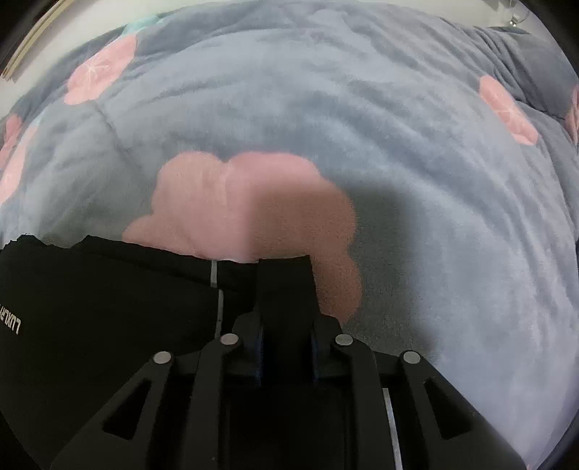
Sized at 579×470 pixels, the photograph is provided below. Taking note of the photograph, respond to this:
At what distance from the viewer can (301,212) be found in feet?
0.41

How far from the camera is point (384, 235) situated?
0.12 meters

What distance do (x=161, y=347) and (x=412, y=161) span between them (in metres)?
0.19

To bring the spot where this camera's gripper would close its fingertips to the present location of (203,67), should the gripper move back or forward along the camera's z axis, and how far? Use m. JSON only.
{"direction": "forward", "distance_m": 0.029}

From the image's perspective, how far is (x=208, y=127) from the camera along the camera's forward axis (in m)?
0.14

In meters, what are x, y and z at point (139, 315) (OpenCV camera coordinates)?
(-0.082, 0.042, 0.096)

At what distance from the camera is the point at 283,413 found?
7.7cm

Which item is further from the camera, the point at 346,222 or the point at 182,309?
the point at 346,222

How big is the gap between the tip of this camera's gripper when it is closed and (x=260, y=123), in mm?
120

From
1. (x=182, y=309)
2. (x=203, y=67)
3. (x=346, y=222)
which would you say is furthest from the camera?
(x=203, y=67)

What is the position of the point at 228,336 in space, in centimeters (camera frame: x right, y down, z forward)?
(-2.2, 3.5, 7.2)

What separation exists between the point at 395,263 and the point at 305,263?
53 millimetres

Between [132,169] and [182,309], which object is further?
[132,169]

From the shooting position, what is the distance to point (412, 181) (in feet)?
0.42

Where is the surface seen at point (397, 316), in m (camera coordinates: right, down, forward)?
(0.060, 0.043, 0.109)

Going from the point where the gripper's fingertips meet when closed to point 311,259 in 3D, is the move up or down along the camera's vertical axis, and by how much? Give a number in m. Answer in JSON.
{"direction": "up", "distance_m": 0.026}

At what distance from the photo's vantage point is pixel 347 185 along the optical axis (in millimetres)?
129

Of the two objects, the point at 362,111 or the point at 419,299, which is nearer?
the point at 419,299

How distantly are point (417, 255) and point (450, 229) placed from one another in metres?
0.03

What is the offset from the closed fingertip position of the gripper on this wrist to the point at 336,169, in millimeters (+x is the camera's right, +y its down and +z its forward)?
(28, -80, 2)

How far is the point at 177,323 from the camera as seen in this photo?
0.10 meters

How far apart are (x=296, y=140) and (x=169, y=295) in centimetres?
12.1

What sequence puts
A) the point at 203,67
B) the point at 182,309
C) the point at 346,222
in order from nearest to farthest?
the point at 182,309 → the point at 346,222 → the point at 203,67

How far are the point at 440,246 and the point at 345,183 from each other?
0.238 feet

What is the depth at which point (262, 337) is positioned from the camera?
0.259 ft

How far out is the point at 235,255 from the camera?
11.9 centimetres

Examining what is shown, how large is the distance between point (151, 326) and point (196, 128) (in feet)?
0.45
